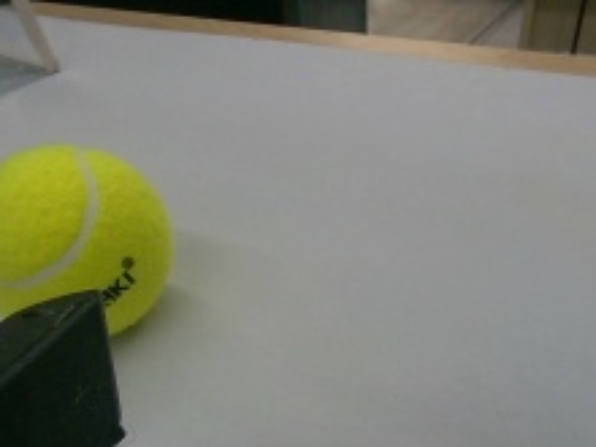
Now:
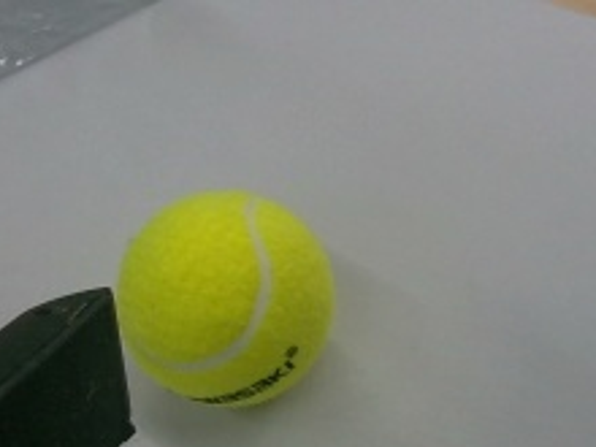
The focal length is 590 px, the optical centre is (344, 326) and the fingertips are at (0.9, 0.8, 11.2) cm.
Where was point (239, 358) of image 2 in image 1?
[75, 265]
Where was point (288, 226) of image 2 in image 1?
[116, 162]
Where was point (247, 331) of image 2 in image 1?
[80, 238]
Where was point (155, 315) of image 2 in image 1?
out of view
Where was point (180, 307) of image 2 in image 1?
[14, 222]
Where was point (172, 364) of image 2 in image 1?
[13, 283]
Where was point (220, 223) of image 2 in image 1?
[50, 156]
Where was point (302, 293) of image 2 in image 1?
[130, 210]
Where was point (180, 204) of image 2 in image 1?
[17, 156]
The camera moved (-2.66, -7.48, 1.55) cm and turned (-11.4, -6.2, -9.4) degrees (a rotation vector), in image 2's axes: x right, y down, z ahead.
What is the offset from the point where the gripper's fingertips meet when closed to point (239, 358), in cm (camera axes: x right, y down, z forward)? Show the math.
Same point in image 1: (75, 265)
Lens distortion: small
With the camera's turn undone = (75, 265) rotated by (11.4, 6.2, 9.4) degrees = (161, 109)
Parallax in y = 109 − 358 = -249 px
Pixels from centre = 109 − 326 = -217 px
Depth = (focal length × move down − pixels from centre × move ahead) ÷ parallax = (590 × (-7.48) − (-217) × 1.55) ÷ (-249) = (-4413.2 − (-336.35)) ÷ (-249) = -4076.85 ÷ (-249) = 16.4 cm
Right of the camera = (x − centre x) × depth ÷ focal length = (239 − 344) × 16.4 ÷ 590 = -2.9 cm
Down from the camera = (y − centre y) × depth ÷ focal length = (358 − 326) × 16.4 ÷ 590 = 0.9 cm
Offset = (right, down, depth) − fingertips = (-2.9, 0.9, 16.4) − (0.9, 0.8, 11.2) = (-3.8, 0.1, 5.2) cm
Between the fingers? no
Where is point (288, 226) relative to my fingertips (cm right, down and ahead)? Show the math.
Same point in image 1: (116, 162)
Lens distortion: small
With the camera's turn undone = (116, 162) rotated by (11.4, 6.2, 9.4) degrees = (211, 2)
Parallax in y = 2 − 226 = -224 px
Pixels from centre = 2 − 326 = -324 px
Depth = (focal length × move down − pixels from centre × move ahead) ÷ parallax = (590 × (-7.48) − (-324) × 1.55) ÷ (-224) = (-4413.2 − (-502.2)) ÷ (-224) = -3911 ÷ (-224) = 17.5 cm
Right of the camera = (x − centre x) × depth ÷ focal length = (288 − 344) × 17.5 ÷ 590 = -1.7 cm
Down from the camera = (y − centre y) × depth ÷ focal length = (226 − 326) × 17.5 ÷ 590 = -3.0 cm
Offset = (right, down, depth) − fingertips = (-1.7, -3.0, 17.5) − (0.9, 0.8, 11.2) = (-2.6, -3.8, 6.3) cm
Between the fingers? no
